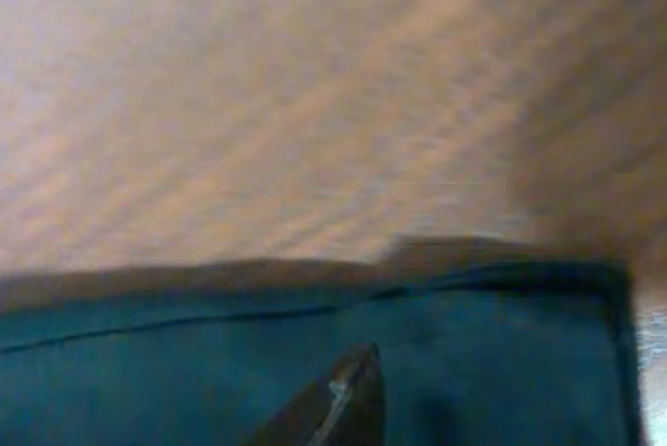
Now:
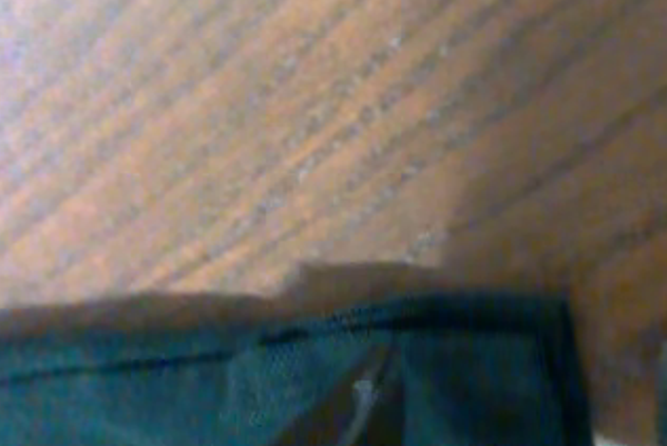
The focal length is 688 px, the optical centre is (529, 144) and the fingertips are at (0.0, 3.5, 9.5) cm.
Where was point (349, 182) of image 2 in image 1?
[444, 171]
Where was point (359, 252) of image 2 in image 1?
[450, 228]
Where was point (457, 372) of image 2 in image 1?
[533, 324]
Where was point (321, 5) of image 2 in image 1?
[428, 26]
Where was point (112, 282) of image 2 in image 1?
[229, 248]
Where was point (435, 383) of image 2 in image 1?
[514, 332]
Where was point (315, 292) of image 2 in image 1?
[411, 260]
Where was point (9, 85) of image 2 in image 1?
[144, 80]
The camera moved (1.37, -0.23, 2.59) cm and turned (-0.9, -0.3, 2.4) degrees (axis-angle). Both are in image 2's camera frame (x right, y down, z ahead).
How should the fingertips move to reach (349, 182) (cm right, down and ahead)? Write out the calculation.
Match in image 1: (444, 171)
Lens distortion: small
Corrected for the turn = (444, 171) rotated by (0.9, 0.3, -2.4) degrees = (449, 164)
Parallax in x = 449 − 349 = 100 px
Pixels from centre = 449 − 529 = -80 px
Depth = (focal length × move right − pixels from centre × move ahead) ÷ parallax = (688 × 1.37 − (-80) × 2.59) ÷ 100 = (942.56 − (-207.2)) ÷ 100 = 1149.76 ÷ 100 = 11.5 cm
Right of the camera = (x − centre x) × depth ÷ focal length = (349 − 529) × 11.5 ÷ 688 = -3.0 cm
Down from the camera = (y − centre y) × depth ÷ focal length = (182 − 144) × 11.5 ÷ 688 = 0.6 cm
Offset = (right, down, depth) − fingertips = (-3.0, 0.6, 11.5) − (0.0, 3.5, 9.5) = (-3.0, -2.9, 2.0) cm
Between the fingers? no
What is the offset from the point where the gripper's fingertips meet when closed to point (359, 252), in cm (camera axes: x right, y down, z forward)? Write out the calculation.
Match in image 1: (450, 228)
Lens distortion: small
Corrected for the turn = (450, 228) rotated by (0.9, 0.3, -2.4) degrees = (457, 220)
Parallax in x = 457 − 359 = 98 px
Pixels from centre = 457 − 529 = -72 px
Depth = (focal length × move right − pixels from centre × move ahead) ÷ parallax = (688 × 1.37 − (-72) × 2.59) ÷ 98 = (942.56 − (-186.48)) ÷ 98 = 1129.04 ÷ 98 = 11.5 cm
Right of the camera = (x − centre x) × depth ÷ focal length = (359 − 529) × 11.5 ÷ 688 = -2.8 cm
Down from the camera = (y − centre y) × depth ÷ focal length = (252 − 144) × 11.5 ÷ 688 = 1.8 cm
Offset = (right, down, depth) − fingertips = (-2.8, 1.8, 11.5) − (0.0, 3.5, 9.5) = (-2.8, -1.7, 2.0) cm
Between the fingers? no
